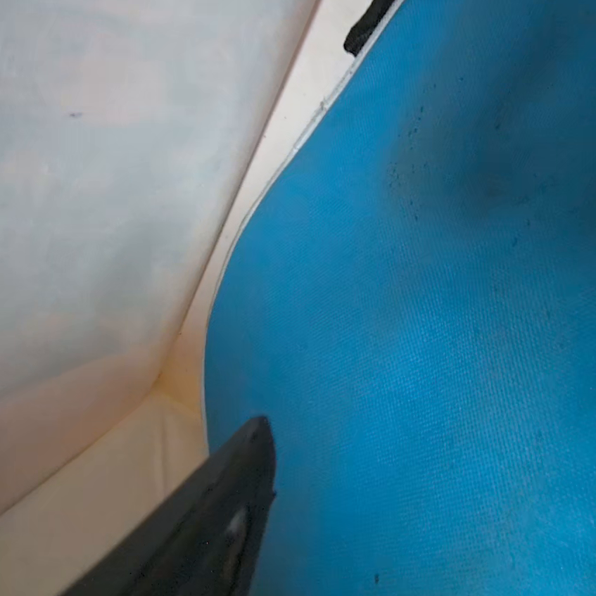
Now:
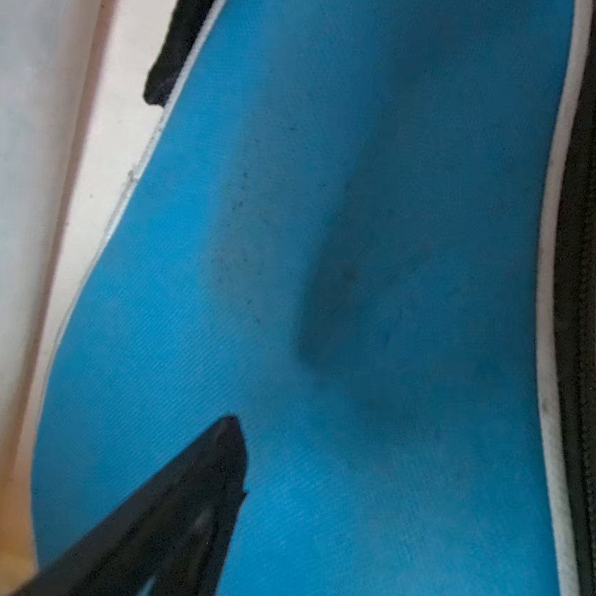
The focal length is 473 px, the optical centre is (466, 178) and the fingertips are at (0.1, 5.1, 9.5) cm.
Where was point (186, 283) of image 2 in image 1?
[362, 186]
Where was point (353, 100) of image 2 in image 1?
[515, 56]
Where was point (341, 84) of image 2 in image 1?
[505, 43]
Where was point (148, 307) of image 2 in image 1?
[327, 202]
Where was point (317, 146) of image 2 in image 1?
[482, 90]
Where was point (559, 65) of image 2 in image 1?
out of view
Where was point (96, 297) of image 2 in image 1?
[283, 191]
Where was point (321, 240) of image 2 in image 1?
[474, 163]
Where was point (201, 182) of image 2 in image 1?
[383, 112]
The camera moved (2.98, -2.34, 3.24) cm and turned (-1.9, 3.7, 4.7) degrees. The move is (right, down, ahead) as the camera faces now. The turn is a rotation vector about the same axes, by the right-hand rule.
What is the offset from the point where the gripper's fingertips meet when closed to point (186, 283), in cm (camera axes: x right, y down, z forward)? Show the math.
Match in image 1: (362, 186)
Lens distortion: small
With the camera's turn undone = (362, 186) rotated by (1.9, -3.7, -4.7) degrees = (330, 180)
Shift in x = 330 - 186 = 144 px
Pixels from centre = 330 - 466 = -136 px
Depth = (focal length * move right - pixels from centre * move ahead) / shift = (473 * 2.98 - (-136) * 3.24) / 144 = (1409.54 - (-440.64)) / 144 = 1850.18 / 144 = 12.8 cm
Right of the camera = (x - centre x) * depth / focal length = (186 - 466) * 12.8 / 473 = -7.6 cm
Down from the camera = (y - centre y) * depth / focal length = (283 - 178) * 12.8 / 473 = 2.8 cm
Offset = (right, down, depth) - fingertips = (-7.6, 2.8, 12.8) - (0.1, 5.1, 9.5) = (-7.7, -2.3, 3.3) cm
Between the fingers? no
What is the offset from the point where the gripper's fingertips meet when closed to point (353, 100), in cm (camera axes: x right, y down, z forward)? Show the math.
Match in image 1: (515, 56)
Lens distortion: small
With the camera's turn undone = (515, 56) rotated by (1.9, -3.7, -4.7) degrees = (474, 37)
Shift in x = 474 - 353 = 121 px
Pixels from centre = 474 - 466 = 8 px
Depth = (focal length * move right - pixels from centre * move ahead) / shift = (473 * 2.98 - 8 * 3.24) / 121 = (1409.54 - 25.92) / 121 = 1383.62 / 121 = 11.4 cm
Right of the camera: about -2.7 cm
Down from the camera: about -1.7 cm
Offset = (right, down, depth) - fingertips = (-2.7, -1.7, 11.4) - (0.1, 5.1, 9.5) = (-2.8, -6.8, 1.9) cm
Between the fingers? no
